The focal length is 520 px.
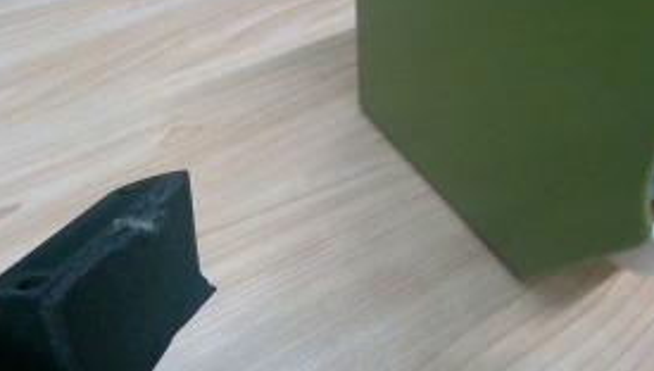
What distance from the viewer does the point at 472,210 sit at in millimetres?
202

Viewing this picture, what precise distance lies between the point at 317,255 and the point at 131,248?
136 mm

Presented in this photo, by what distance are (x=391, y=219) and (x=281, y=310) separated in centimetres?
5.9

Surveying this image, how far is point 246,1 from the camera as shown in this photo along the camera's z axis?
1.085ft

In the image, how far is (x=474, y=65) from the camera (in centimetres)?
16.2

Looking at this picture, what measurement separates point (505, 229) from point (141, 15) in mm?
256

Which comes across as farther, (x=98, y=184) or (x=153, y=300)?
(x=98, y=184)

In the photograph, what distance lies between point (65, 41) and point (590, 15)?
292 mm

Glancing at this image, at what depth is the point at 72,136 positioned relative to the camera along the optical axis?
0.262m

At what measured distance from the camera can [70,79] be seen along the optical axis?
29.0 centimetres

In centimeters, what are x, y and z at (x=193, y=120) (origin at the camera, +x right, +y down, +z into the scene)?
(-6.5, -3.2, 26.4)

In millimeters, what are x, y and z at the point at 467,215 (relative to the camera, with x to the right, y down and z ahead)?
(58, 12, 207)

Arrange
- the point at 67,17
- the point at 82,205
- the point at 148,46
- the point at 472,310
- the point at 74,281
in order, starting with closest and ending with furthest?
the point at 74,281, the point at 472,310, the point at 82,205, the point at 148,46, the point at 67,17

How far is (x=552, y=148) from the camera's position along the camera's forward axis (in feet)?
0.477

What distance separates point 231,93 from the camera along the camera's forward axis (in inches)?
10.84

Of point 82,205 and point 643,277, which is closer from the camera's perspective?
point 643,277

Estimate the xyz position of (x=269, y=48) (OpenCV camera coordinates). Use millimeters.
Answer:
(-32, -78, 298)

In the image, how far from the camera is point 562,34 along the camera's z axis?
125mm

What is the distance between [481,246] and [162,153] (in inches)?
5.98

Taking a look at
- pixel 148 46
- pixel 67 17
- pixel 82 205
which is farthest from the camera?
pixel 67 17

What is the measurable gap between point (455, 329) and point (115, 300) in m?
0.140

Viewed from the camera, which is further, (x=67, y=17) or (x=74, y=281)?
(x=67, y=17)

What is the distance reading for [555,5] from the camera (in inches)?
4.86
